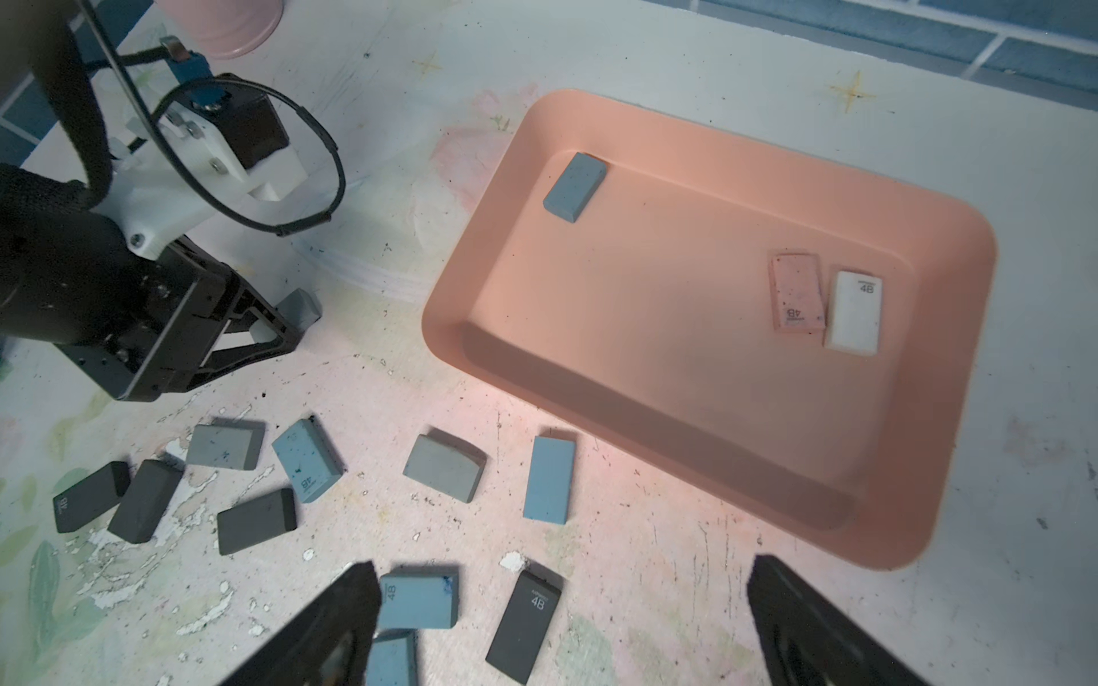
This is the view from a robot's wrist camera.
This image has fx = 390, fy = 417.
<question>Width of the storage box at (654,357) please.
(1) 12.4 cm (2) 19.5 cm</question>
<answer>2</answer>
<question>Report the longest visible dimension of the storage box at (654,357).
(1) 28.5 cm (2) 54.6 cm</question>
<answer>1</answer>
<question>distance between the storage box at (654,357) and the grey-blue eraser at (575,188)?
(1) 2.7 cm (2) 12.4 cm (3) 5.7 cm (4) 27.0 cm</question>
<answer>2</answer>
